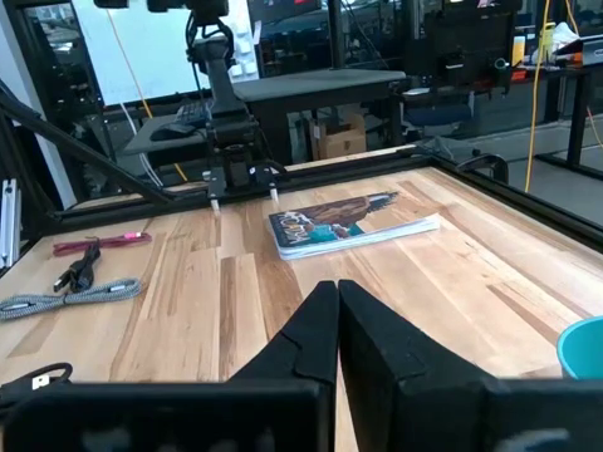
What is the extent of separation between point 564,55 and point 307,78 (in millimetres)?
1969

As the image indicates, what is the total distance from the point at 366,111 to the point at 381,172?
7.795 feet

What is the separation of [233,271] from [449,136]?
3.51m

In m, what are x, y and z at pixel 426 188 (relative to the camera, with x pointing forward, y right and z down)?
(0.668, 0.205, -0.061)

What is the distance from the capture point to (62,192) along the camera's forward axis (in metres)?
3.34

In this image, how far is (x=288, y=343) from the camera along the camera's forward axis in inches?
2.72

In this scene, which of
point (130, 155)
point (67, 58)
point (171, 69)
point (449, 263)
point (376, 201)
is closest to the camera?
point (449, 263)

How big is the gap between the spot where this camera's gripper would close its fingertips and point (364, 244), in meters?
0.42

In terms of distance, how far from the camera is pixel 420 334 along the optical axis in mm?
73

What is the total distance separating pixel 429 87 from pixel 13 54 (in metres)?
2.96

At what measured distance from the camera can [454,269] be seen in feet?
1.44

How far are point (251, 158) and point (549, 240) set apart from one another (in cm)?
48.4

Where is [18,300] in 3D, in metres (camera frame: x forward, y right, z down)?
(0.471, -0.329, 0.087)

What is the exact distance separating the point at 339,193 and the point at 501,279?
334 millimetres

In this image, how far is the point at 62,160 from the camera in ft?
10.99

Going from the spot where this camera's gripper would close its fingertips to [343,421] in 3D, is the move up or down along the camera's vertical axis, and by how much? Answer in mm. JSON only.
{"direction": "down", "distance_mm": 118}

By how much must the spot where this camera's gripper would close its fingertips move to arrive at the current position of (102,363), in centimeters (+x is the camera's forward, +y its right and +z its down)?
(26.3, -19.3, 10.7)

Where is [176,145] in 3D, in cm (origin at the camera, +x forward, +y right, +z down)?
(102.3, -31.3, -20.3)

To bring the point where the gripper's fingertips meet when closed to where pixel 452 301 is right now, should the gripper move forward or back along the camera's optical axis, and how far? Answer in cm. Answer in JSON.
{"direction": "forward", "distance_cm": 28.0}

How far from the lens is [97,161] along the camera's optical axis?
0.68 m

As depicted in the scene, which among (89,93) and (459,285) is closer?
(459,285)

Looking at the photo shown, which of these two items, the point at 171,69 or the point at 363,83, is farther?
the point at 171,69

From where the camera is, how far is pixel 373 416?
7.1 centimetres

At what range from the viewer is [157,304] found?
0.45 meters

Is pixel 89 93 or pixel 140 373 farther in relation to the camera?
pixel 89 93

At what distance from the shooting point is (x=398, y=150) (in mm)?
861

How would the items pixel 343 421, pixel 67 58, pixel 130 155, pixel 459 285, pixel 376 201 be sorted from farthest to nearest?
pixel 67 58, pixel 130 155, pixel 376 201, pixel 459 285, pixel 343 421
